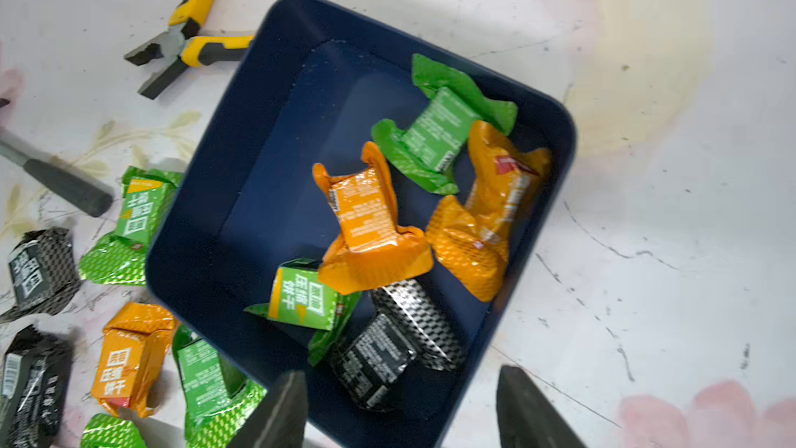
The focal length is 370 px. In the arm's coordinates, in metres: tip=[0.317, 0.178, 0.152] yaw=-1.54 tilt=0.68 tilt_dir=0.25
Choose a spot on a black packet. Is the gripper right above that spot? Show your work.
Black packet: pixel (390, 353)
Going straight down, the gripper lands at: (435, 320)
Gap right in the image ≈ -0.027 m
Gap up in the image ≈ -0.017 m
Image right, in the arm's axes = (cos(yaw), sin(yaw)) = (cos(-1.54), sin(-1.54)) = (0.031, -1.000)
Image up, in the arm's axes = (-sin(yaw), cos(yaw)) = (1.000, 0.031)
Move = gap right * image right + gap up * image up = -0.027 * (0.031, -1.000) + (-0.017) * (1.000, 0.031) = (-0.018, 0.026) m
Target = tip + move = (0.317, 0.178) + (-0.018, 0.026) = (0.299, 0.204) m
Length of the move = sqrt((-0.018)^2 + 0.026^2) = 0.032 m
Lined up (within 0.02 m)? 0.032 >= 0.02, so no
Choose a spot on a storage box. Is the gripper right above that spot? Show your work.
Storage box: pixel (277, 157)
Going straight down, the gripper lands at: (435, 320)
Gap right in the image ≈ -0.113 m
Gap up in the image ≈ 0.100 m
Image right, in the arm's axes = (cos(yaw), sin(yaw)) = (cos(-1.54), sin(-1.54)) = (0.031, -1.000)
Image up, in the arm's axes = (-sin(yaw), cos(yaw)) = (1.000, 0.031)
Move = gap right * image right + gap up * image up = -0.113 * (0.031, -1.000) + 0.100 * (1.000, 0.031) = (0.096, 0.116) m
Target = tip + move = (0.317, 0.178) + (0.096, 0.116) = (0.413, 0.294) m
Length of the move = sqrt(0.096^2 + 0.116^2) = 0.151 m
Lined up (within 0.02 m)? 0.151 >= 0.02, so no
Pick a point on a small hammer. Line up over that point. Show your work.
Small hammer: pixel (24, 162)
Going straight down, the gripper lands at: (435, 320)
Gap right in the image ≈ -0.332 m
Gap up in the image ≈ 0.102 m
Image right, in the arm's axes = (cos(yaw), sin(yaw)) = (cos(-1.54), sin(-1.54)) = (0.031, -1.000)
Image up, in the arm's axes = (-sin(yaw), cos(yaw)) = (1.000, 0.031)
Move = gap right * image right + gap up * image up = -0.332 * (0.031, -1.000) + 0.102 * (1.000, 0.031) = (0.092, 0.335) m
Target = tip + move = (0.317, 0.178) + (0.092, 0.335) = (0.409, 0.513) m
Length of the move = sqrt(0.092^2 + 0.335^2) = 0.347 m
Lined up before the move (within 0.02 m)? 0.347 >= 0.02, so no
